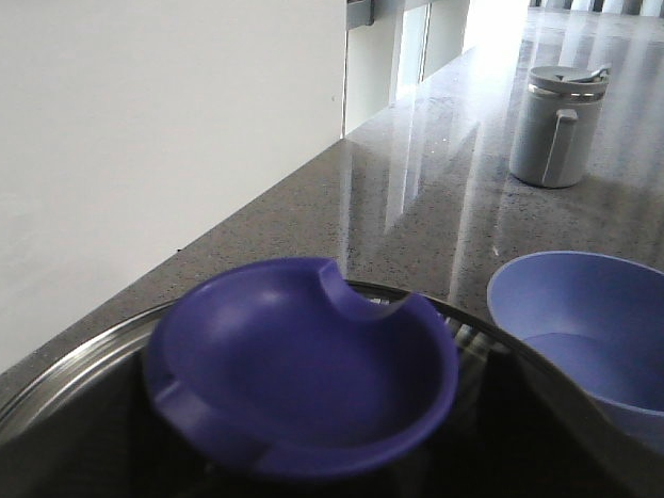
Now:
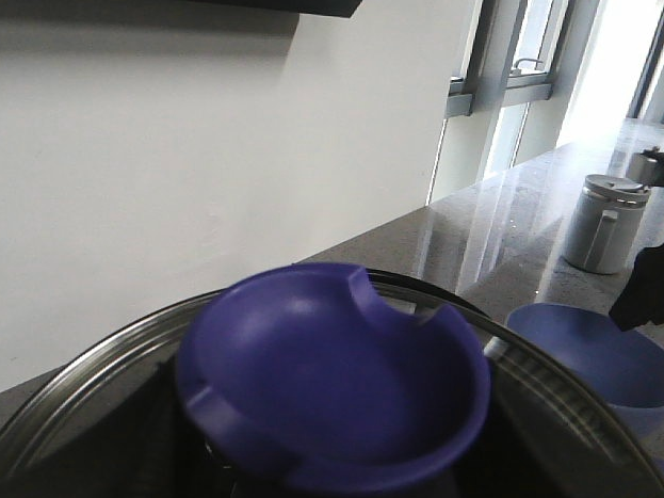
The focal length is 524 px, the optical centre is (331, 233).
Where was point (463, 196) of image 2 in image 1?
[383, 119]
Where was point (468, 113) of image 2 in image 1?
[370, 22]
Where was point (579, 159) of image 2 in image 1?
[495, 56]
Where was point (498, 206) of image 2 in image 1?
[426, 124]
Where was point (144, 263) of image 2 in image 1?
out of view
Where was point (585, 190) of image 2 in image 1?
[531, 87]
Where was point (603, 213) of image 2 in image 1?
[559, 114]
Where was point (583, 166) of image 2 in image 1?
[501, 64]
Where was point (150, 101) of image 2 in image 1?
out of view
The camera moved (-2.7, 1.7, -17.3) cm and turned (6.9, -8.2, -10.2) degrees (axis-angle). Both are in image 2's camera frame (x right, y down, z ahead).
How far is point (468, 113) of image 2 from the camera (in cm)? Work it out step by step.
Match in image 1: (370, 22)
Lens distortion: small
Corrected for the turn = (370, 22) rotated by (-6.9, 8.2, 10.2) degrees = (474, 104)
Disparity in y = 104 - 113 = -9 px, too small to triangulate
Depth ~ 166.8 cm
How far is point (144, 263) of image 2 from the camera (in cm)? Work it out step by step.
Match in image 1: out of view, so can't triangulate
Depth ~ 48.4 cm
